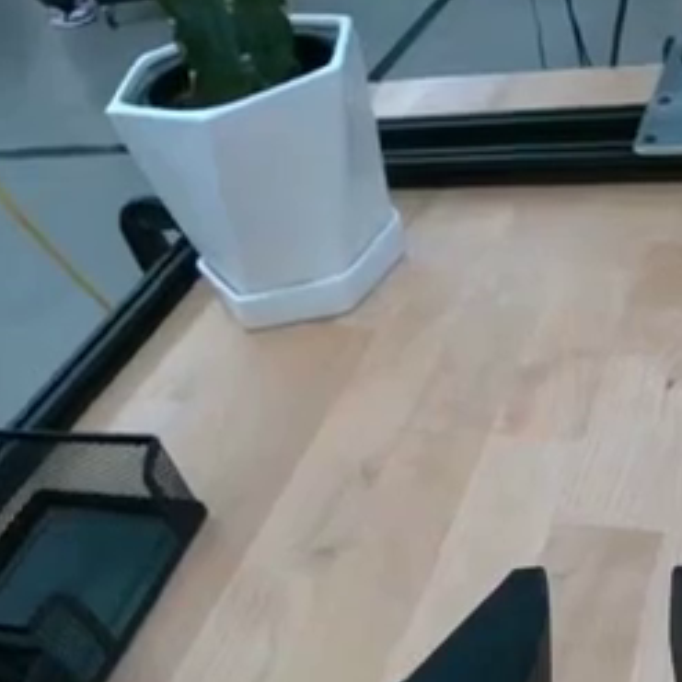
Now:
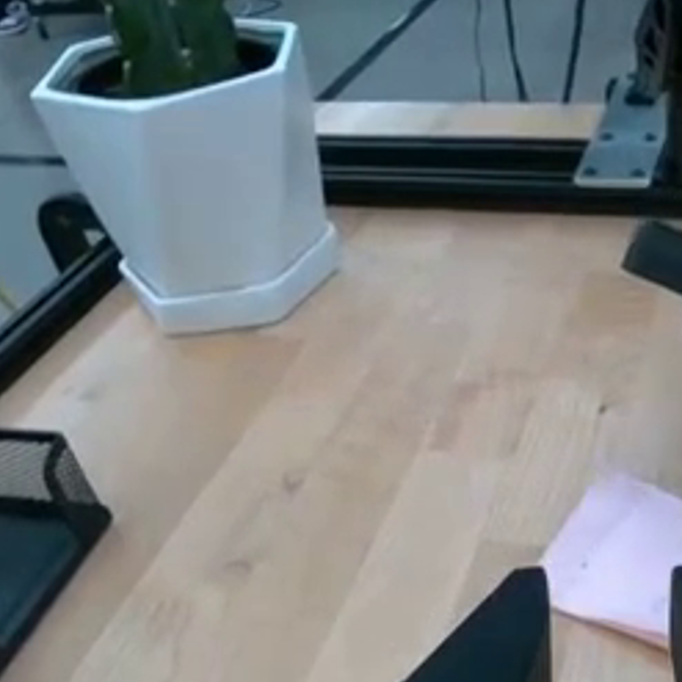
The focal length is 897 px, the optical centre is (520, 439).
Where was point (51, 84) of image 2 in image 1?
[123, 97]
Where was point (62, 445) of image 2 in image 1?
[156, 447]
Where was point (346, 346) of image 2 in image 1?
[416, 332]
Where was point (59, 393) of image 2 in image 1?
[150, 393]
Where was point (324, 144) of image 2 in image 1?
[384, 129]
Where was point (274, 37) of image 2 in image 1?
[330, 31]
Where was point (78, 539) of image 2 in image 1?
[177, 534]
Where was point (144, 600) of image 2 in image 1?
[242, 589]
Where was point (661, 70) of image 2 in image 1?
out of view
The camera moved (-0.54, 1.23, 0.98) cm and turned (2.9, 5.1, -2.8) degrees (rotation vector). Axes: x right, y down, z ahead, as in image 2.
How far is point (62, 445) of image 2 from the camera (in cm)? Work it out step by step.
Match in image 1: (156, 447)
Lens distortion: small
Corrected for the turn = (156, 447) rotated by (-2.9, -5.1, 2.8) degrees = (58, 473)
Shift in y = 473 - 445 = 28 px
Pixels from centre = 473 - 439 = 34 px
Depth = (focal length * move down - pixels from centre * move ahead) / shift = (897 * 1.23 - 34 * 0.98) / 28 = (1103.31 - 33.32) / 28 = 1069.99 / 28 = 38.2 cm
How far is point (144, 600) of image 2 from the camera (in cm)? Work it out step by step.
Match in image 1: (242, 589)
Lens distortion: small
Corrected for the turn = (242, 589) rotated by (-2.9, -5.1, 2.8) degrees = (140, 625)
Shift in y = 625 - 600 = 25 px
Pixels from centre = 625 - 439 = 186 px
Depth = (focal length * move down - pixels from centre * move ahead) / shift = (897 * 1.23 - 186 * 0.98) / 25 = (1103.31 - 182.28) / 25 = 921.03 / 25 = 36.8 cm
